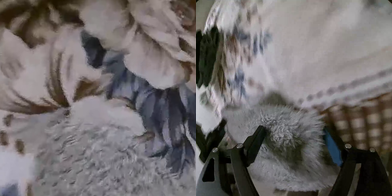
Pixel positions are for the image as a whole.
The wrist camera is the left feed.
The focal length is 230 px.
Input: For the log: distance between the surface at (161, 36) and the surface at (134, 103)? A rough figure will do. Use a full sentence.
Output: The straight-line distance between the surface at (161, 36) and the surface at (134, 103) is 90 mm.
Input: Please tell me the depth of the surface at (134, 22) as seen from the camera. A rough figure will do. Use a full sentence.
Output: In camera coordinates, the surface at (134, 22) has a depth of 230 mm.
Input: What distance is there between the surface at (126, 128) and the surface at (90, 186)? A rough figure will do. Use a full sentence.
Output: The distance from the surface at (126, 128) to the surface at (90, 186) is 58 mm.
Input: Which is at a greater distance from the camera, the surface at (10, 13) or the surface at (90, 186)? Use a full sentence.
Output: In this photo, of the surface at (10, 13) and the surface at (90, 186), the more distant one is the surface at (10, 13).
